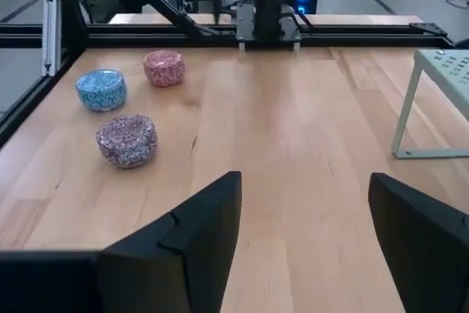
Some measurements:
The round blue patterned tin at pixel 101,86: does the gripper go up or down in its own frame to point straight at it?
down

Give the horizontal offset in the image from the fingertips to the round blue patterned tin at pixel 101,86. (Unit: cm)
left: 25.2 cm

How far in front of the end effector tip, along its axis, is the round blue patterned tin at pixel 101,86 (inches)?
13.2 in

